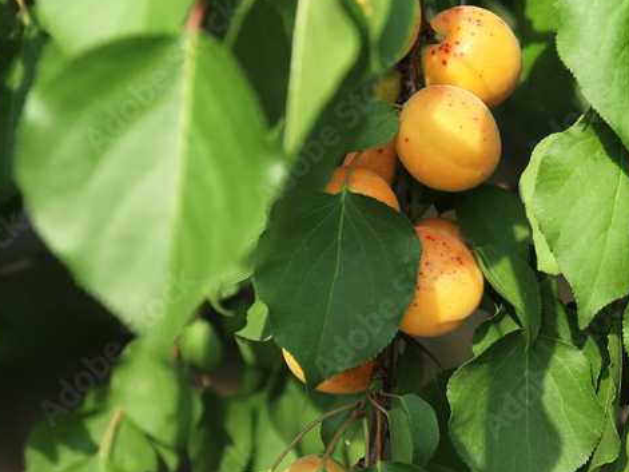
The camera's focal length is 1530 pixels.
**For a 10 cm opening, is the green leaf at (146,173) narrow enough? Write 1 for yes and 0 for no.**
1

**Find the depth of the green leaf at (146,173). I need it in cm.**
35.0 cm

